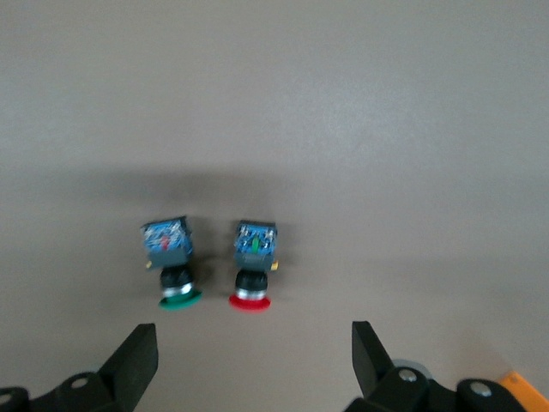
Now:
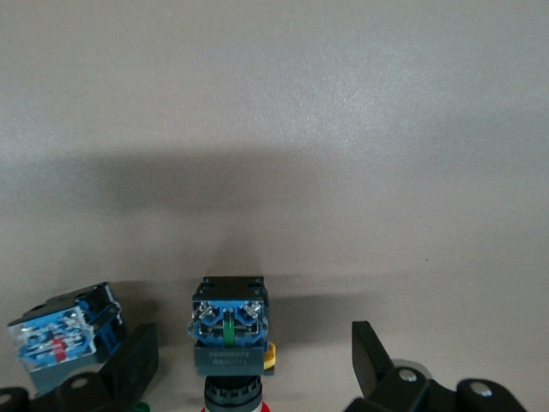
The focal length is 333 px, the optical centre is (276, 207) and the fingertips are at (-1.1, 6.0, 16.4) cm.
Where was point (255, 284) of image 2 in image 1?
[271, 225]
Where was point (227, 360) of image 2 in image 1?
[252, 261]
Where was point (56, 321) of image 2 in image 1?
[165, 228]
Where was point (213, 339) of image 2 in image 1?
[246, 248]
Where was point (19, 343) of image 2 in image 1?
[144, 238]
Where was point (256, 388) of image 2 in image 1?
[265, 282]
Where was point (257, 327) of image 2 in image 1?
[270, 245]
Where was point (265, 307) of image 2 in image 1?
[275, 235]
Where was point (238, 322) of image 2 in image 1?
[260, 241]
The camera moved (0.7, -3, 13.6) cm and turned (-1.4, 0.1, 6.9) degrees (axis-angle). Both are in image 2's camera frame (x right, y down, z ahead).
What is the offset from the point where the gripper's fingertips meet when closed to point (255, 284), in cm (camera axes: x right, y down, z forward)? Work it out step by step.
In image 1: (271, 225)
Lens distortion: small
Without the rotation = (271, 225) rotated by (1.4, -0.1, -6.9) degrees = (272, 217)
Disparity in y = 217 - 284 = -67 px
Pixels from centre = 217 - 207 = 10 px
Depth = (focal length * move down - pixels from centre * move ahead) / disparity = (333 * (-3) - 10 * 13.6) / (-67) = (-999 - 136) / (-67) = -1135 / (-67) = 16.9 cm
Right of the camera = (x - centre x) * depth / focal length = (255 - 276) * 16.9 / 333 = -1.1 cm
Down from the camera = (y - centre y) * depth / focal length = (284 - 207) * 16.9 / 333 = 3.9 cm
From the fingertips = (right, down, depth) - fingertips = (-1.1, 3.9, 16.9) - (-1.1, 6.0, 16.4) = (0.0, -2.1, 0.5) cm
Would the fingertips close on that exact spot? no
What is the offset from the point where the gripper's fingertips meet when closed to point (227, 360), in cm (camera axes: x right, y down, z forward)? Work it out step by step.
In image 1: (252, 261)
Lens distortion: small
Without the rotation = (252, 261) rotated by (1.4, -0.1, -6.9) degrees = (258, 255)
Disparity in y = 255 - 360 = -105 px
Pixels from centre = 255 - 207 = 48 px
Depth = (focal length * move down - pixels from centre * move ahead) / disparity = (333 * (-3) - 48 * 13.6) / (-105) = (-999 - 652.8) / (-105) = -1651.8 / (-105) = 15.7 cm
Right of the camera = (x - centre x) * depth / focal length = (227 - 276) * 15.7 / 333 = -2.3 cm
Down from the camera = (y - centre y) * depth / focal length = (360 - 207) * 15.7 / 333 = 7.2 cm
From the fingertips = (right, down, depth) - fingertips = (-2.3, 7.2, 15.7) - (-1.1, 6.0, 16.4) = (-1.2, 1.2, -0.7) cm
Would the fingertips close on that exact spot? maybe
